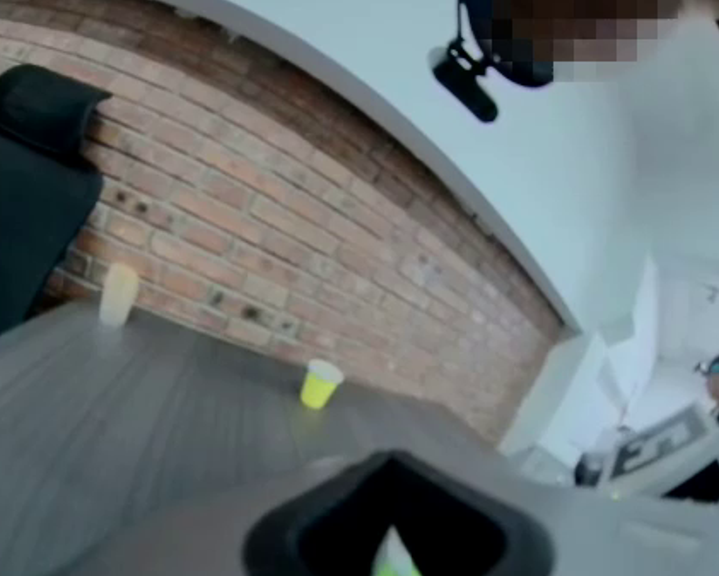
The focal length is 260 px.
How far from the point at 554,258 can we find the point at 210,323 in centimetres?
112.7

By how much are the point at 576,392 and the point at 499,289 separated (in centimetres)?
89.9

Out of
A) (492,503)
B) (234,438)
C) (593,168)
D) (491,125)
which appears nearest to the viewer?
(492,503)

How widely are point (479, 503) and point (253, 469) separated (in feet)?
0.995

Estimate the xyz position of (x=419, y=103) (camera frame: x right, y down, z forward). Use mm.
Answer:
(126, -426, 528)

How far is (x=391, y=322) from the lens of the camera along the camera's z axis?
74.9 cm

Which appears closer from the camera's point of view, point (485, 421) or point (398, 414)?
point (398, 414)

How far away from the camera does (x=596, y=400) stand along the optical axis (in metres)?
1.841

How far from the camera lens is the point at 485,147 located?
0.617m

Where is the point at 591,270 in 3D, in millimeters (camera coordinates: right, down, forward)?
(1134, -121, 994)

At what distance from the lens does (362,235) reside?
2.203 feet

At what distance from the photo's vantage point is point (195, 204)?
1.695 feet

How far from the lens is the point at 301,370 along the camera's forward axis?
62.3cm

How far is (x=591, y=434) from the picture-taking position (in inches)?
75.95

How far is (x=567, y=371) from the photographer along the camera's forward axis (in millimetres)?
1085

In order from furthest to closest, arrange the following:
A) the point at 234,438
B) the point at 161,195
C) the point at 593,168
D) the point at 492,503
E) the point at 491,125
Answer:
the point at 593,168, the point at 491,125, the point at 161,195, the point at 234,438, the point at 492,503

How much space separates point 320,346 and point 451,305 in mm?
455

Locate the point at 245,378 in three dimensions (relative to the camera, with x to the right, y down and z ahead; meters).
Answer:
(-0.221, 0.167, 0.455)

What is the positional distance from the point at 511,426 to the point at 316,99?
1.686 meters

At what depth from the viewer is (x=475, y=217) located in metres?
0.802

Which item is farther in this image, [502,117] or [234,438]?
[502,117]

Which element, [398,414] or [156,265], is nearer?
[156,265]

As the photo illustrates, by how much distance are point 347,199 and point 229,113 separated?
33.7cm
